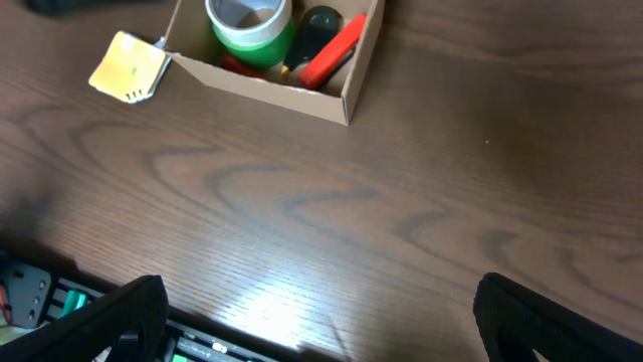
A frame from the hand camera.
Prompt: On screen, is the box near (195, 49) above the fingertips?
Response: yes

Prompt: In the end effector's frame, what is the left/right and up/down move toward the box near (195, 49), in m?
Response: 0.140 meters left; 0.053 meters up

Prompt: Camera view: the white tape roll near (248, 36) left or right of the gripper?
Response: left

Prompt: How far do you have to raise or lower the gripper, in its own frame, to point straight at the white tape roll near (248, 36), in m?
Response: 0.066 meters up

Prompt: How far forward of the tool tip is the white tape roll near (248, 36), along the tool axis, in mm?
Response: around 275 millimeters

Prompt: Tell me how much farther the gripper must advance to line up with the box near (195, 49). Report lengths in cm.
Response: around 31.6 centimeters

